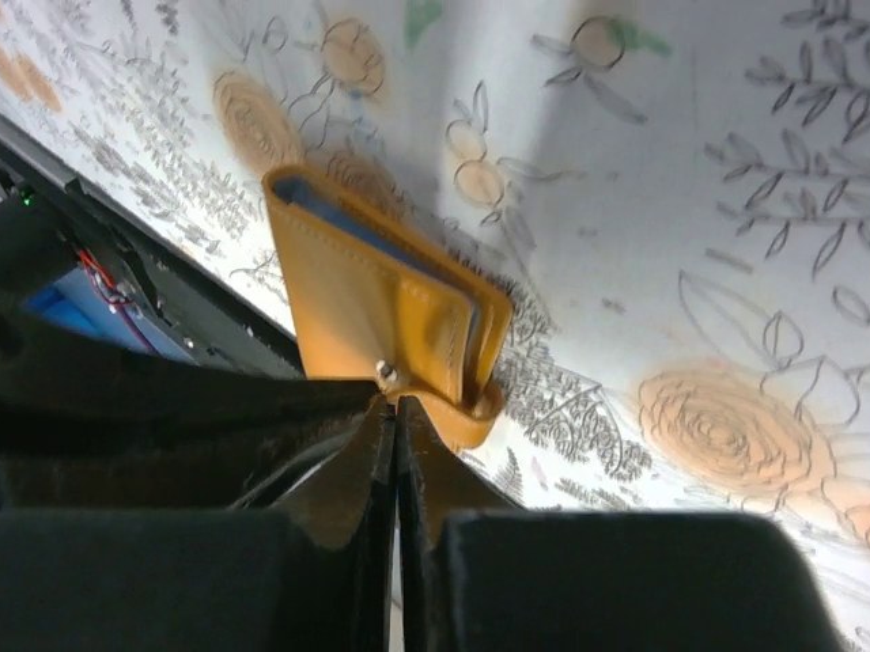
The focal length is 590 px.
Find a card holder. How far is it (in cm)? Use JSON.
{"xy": [393, 309], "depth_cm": 15.8}
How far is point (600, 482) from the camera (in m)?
0.18
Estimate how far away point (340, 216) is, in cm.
16.2
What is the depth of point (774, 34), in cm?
7.5
